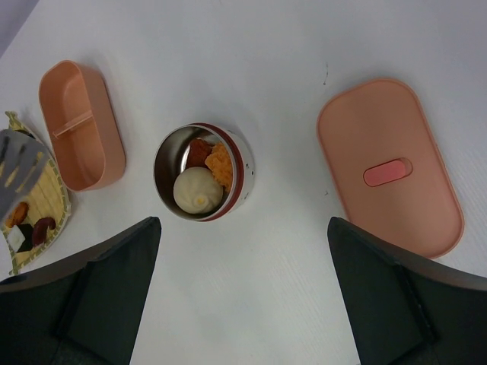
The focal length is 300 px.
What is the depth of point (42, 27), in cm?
49.7
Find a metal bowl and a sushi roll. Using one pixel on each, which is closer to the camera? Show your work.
Metal bowl: pixel (171, 156), depth: about 37.6 cm
Sushi roll: pixel (19, 239), depth: about 52.3 cm
Depths: 37.6 < 52.3
Answer: metal bowl
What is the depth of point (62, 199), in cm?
48.8
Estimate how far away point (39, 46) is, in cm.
50.3
